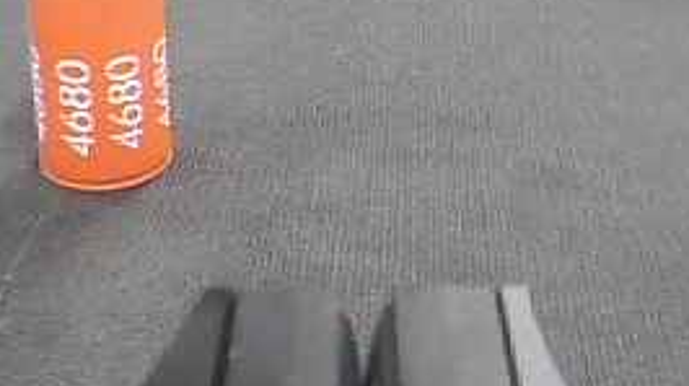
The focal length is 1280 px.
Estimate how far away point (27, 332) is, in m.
0.361
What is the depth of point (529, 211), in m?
0.435
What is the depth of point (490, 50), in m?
0.555
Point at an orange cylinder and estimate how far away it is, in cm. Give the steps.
Pixel: (97, 14)
Opposite edges: (33, 64), (167, 55)
Apparent size = sqrt((167 - 33)^2 + (64 - 55)^2) = 134 px
Actual size: about 4.4 cm
Distance = focal length * actual size / apparent size = 1280 * 4.4 / 134 = 42.0 cm
